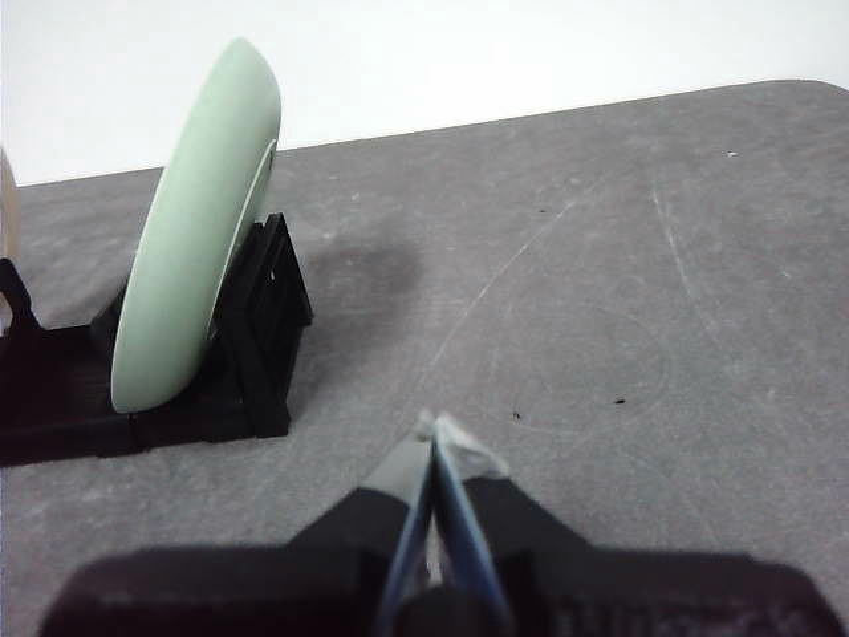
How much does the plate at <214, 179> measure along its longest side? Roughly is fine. 17 centimeters
